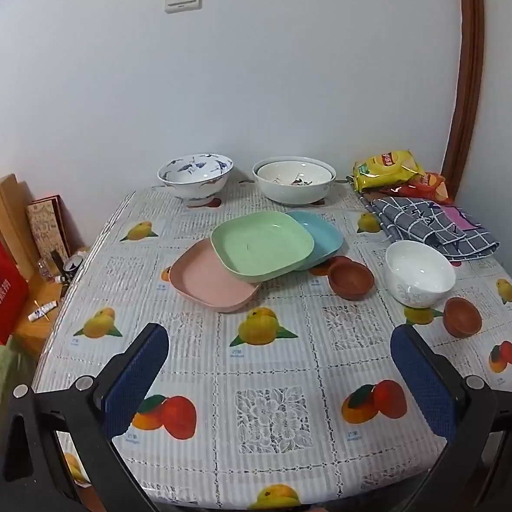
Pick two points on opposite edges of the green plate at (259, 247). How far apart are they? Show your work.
Real span ~ 14.0 cm
Opposite edges: (220, 259), (305, 230)
Span in the image = sqrt((305 - 220)**2 + (259 - 230)**2) = 90 px
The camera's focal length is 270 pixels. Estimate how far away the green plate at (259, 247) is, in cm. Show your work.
Distance = focal length * real span / span in the image = 270 * 14.0 / 90 = 42.0 cm
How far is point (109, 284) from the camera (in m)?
0.390
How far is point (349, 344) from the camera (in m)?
0.329
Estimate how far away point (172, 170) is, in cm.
61.1
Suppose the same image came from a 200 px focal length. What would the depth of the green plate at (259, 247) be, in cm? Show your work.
Distance = focal length * real span / span in the image = 200 * 14.0 / 90 = 31.1 cm
